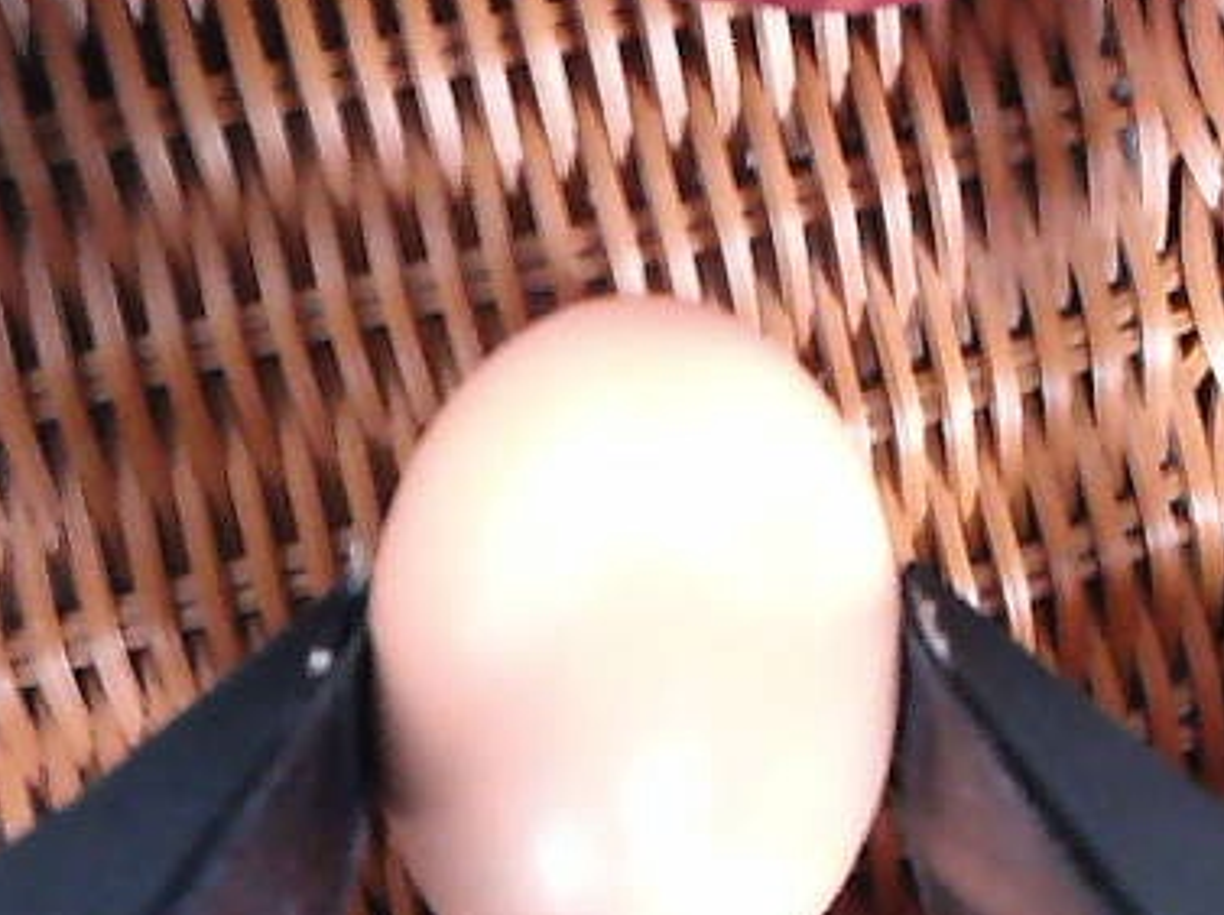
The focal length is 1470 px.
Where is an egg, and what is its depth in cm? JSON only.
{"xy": [631, 585], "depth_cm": 10.3}
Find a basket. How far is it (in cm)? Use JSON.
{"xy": [27, 319], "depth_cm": 13.9}
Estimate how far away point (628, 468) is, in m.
0.106
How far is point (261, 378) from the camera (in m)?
0.142
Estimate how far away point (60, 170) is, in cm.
13.7
